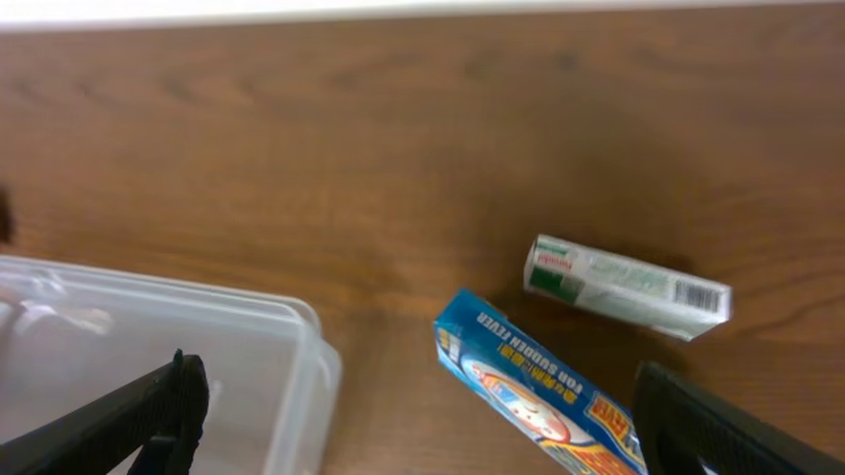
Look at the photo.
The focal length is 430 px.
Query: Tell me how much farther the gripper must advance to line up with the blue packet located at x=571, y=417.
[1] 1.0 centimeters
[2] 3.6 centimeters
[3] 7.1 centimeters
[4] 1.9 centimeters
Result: [3]
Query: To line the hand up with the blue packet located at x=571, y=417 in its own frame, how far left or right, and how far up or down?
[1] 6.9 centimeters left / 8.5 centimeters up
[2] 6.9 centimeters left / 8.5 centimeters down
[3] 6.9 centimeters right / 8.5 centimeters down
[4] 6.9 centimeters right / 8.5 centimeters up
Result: [3]
